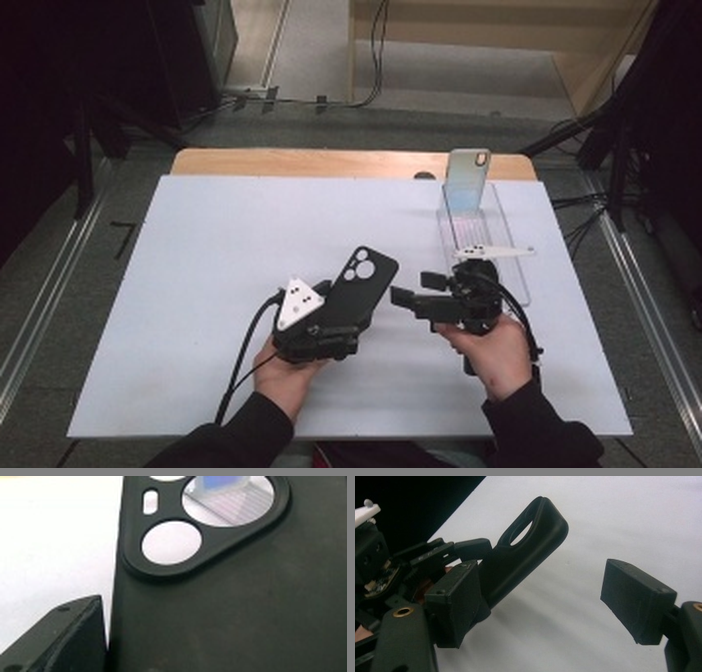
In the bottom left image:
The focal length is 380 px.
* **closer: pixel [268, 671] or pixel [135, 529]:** pixel [268, 671]
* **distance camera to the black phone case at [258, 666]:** 8.4 cm
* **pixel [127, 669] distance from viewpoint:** 9.0 cm
